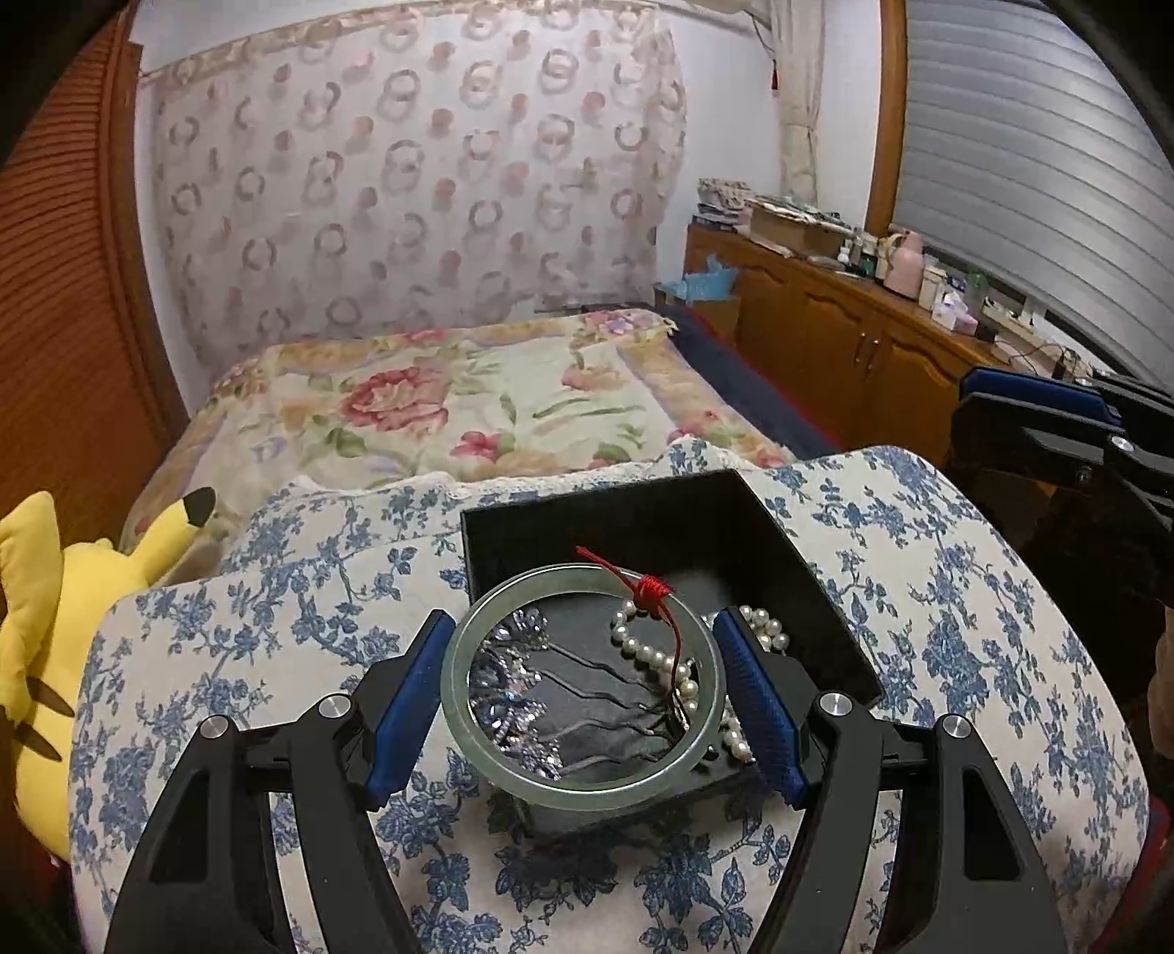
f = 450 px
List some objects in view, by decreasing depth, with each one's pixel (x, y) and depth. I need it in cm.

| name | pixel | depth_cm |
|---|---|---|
| cardboard box | [720, 318] | 165.4 |
| cardboard box | [803, 239] | 128.4 |
| wooden cabinet | [867, 366] | 118.4 |
| pink thermos | [904, 276] | 111.3 |
| bed | [548, 396] | 93.2 |
| black box | [709, 537] | 21.9 |

